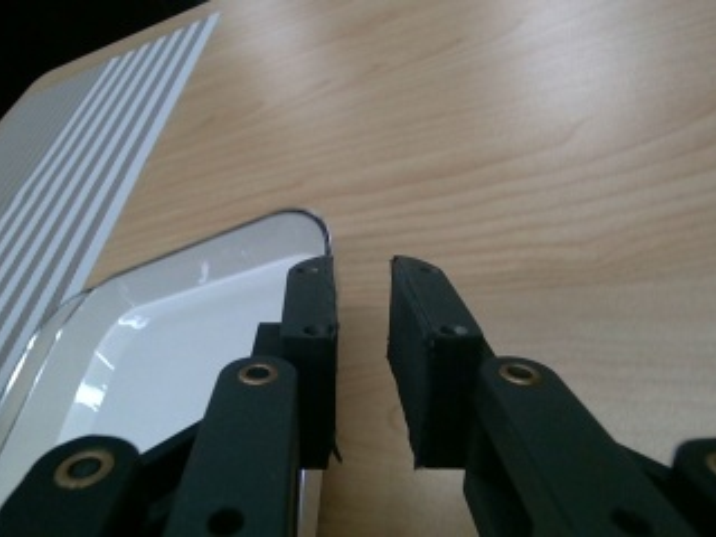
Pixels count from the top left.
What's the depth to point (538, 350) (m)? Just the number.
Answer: 0.16
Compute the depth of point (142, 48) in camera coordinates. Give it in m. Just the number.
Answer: 0.51
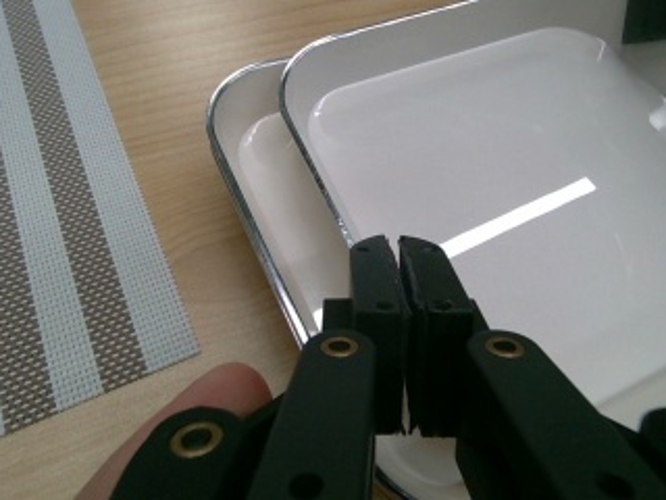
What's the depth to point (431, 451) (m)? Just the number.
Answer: 0.10
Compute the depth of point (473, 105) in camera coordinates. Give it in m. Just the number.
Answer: 0.18
